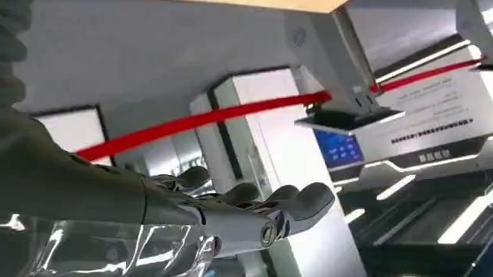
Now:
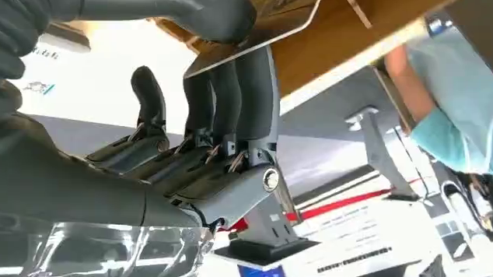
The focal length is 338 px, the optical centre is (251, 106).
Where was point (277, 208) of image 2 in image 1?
[359, 80]
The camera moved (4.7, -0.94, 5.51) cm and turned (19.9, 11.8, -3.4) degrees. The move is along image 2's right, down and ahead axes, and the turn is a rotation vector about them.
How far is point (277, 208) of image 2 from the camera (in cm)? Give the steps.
In image 1: (359, 80)
Lens distortion: small
With the camera's turn undone = (359, 80) rotated by (-19.9, -11.8, 3.4) degrees = (286, 203)
Disparity in x = 286 − 277 = 9 px, too small to triangulate
Depth ≈ 143.0 cm
